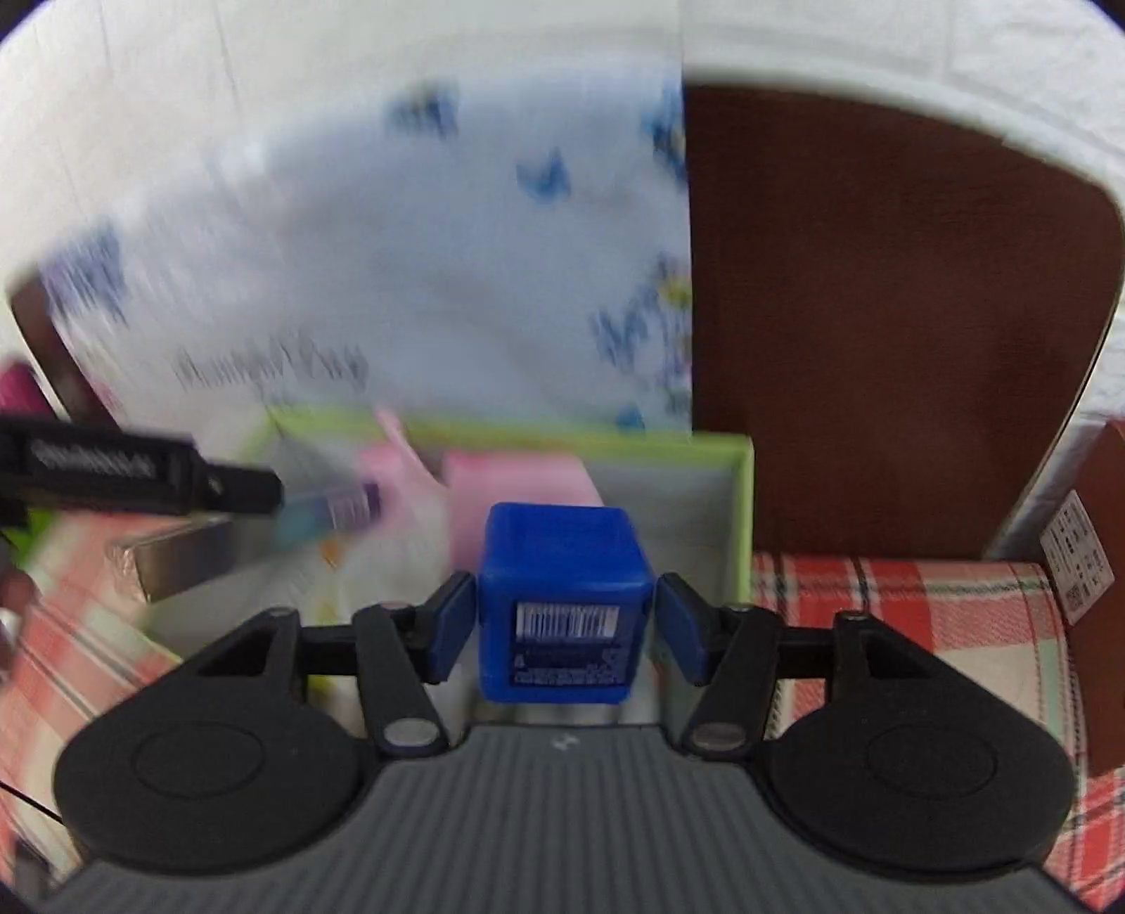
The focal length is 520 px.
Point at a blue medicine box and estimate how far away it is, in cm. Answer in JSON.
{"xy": [564, 582], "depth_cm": 11.8}
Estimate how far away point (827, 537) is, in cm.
26.6
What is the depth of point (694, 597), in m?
0.110
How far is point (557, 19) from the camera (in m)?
0.135
